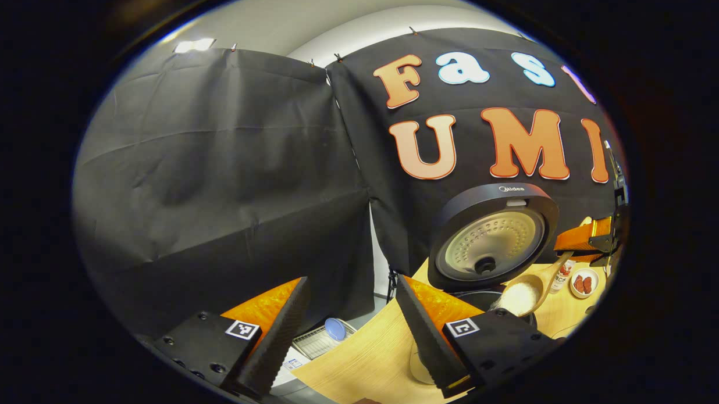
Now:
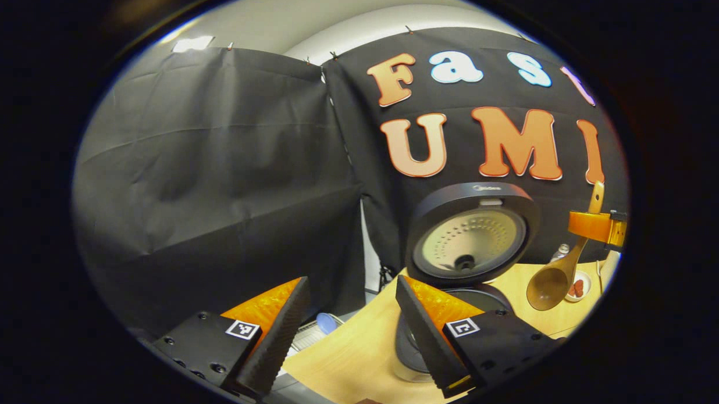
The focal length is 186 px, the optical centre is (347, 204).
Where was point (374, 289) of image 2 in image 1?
[383, 293]
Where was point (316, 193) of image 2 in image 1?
[325, 197]
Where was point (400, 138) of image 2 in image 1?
[409, 140]
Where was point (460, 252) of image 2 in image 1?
[481, 254]
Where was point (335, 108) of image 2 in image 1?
[342, 111]
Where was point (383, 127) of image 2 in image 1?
[391, 129]
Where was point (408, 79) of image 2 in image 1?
[415, 81]
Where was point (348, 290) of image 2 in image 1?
[357, 294]
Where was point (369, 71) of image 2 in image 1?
[375, 73]
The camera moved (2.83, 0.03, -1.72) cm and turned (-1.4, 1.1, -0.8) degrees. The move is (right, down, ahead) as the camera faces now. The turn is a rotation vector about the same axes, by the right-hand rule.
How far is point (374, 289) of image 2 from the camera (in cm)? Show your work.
Same point in image 1: (383, 293)
Lens distortion: too large to triangulate
Depth ≈ 135.6 cm
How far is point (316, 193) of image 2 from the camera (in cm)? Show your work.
Same point in image 1: (325, 197)
Lens distortion: small
With the camera's turn undone = (325, 197) rotated by (1.4, -1.1, 0.8) degrees = (321, 192)
Shift in x = 321 − 316 = 5 px, too small to triangulate
Depth ≈ 83.0 cm
